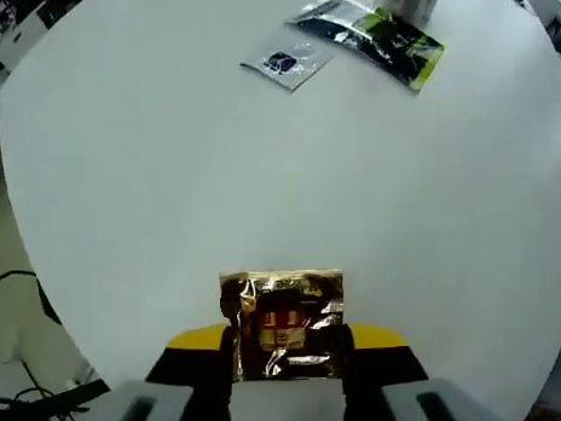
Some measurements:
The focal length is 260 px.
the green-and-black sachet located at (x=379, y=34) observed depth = 21 cm
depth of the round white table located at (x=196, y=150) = 18 cm
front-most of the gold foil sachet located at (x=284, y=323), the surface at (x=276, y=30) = the gold foil sachet located at (x=284, y=323)
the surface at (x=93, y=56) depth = 24 cm
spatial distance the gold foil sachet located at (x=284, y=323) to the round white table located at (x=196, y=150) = 14 cm
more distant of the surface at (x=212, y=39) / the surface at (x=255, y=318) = the surface at (x=212, y=39)
